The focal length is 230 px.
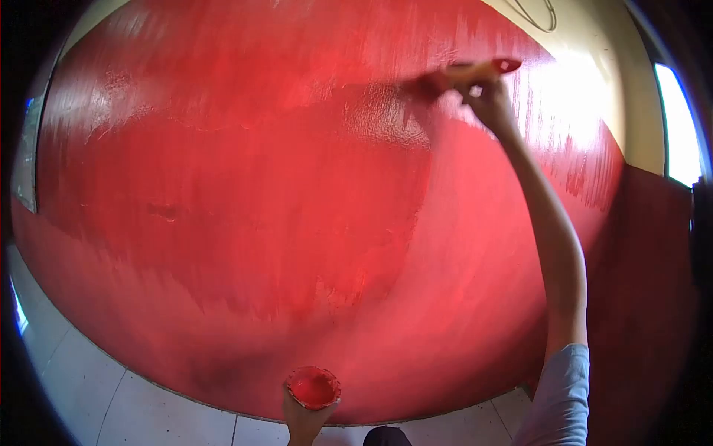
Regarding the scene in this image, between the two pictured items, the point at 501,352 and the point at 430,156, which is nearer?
the point at 430,156

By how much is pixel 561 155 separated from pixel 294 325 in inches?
29.60

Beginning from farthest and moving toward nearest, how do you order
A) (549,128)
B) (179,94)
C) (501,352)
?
(501,352), (549,128), (179,94)

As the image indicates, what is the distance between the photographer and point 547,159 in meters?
0.375

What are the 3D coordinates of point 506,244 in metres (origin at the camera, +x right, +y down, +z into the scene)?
(0.338, 0.026, 0.438)

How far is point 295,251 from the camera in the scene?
380mm

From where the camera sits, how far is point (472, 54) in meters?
0.285

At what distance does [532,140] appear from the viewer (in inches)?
13.91

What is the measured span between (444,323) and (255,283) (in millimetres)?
439

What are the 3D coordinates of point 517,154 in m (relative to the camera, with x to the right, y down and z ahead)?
(0.205, -0.099, 0.229)

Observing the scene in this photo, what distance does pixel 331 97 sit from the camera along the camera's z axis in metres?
0.300

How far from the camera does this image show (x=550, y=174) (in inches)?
15.33

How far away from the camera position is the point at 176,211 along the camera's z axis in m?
0.320

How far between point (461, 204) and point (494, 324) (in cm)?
42.0

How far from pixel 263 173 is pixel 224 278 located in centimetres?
21.6

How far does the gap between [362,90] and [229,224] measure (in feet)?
1.004

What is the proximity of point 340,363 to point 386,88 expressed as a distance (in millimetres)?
591

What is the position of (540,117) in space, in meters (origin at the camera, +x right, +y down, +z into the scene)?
(0.407, -0.255, 0.336)

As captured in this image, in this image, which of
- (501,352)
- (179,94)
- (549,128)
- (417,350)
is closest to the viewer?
(179,94)

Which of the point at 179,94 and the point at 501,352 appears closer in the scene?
the point at 179,94

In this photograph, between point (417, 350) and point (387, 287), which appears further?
point (417, 350)

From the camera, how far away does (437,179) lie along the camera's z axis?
36.6 cm

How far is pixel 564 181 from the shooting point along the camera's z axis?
15.77 inches
